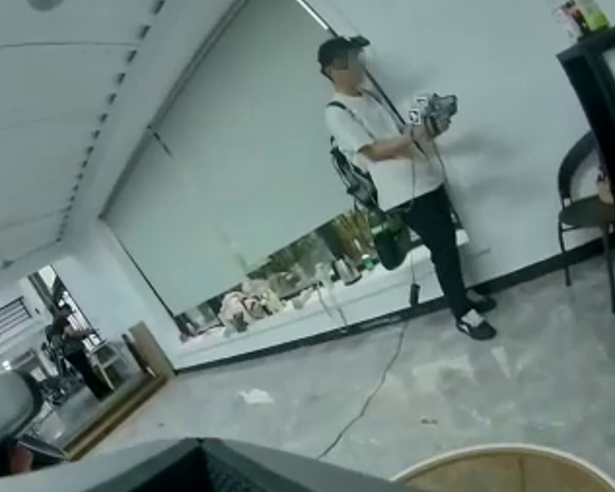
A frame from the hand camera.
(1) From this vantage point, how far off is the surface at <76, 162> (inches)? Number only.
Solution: 98.8
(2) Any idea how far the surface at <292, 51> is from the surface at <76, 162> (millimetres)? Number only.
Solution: 2430
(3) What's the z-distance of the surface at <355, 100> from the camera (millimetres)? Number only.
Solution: 1519
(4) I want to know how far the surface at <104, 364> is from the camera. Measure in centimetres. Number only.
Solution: 357.8
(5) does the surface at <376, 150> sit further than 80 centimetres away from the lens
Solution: Yep.
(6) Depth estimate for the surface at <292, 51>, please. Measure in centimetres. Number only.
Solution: 192.7
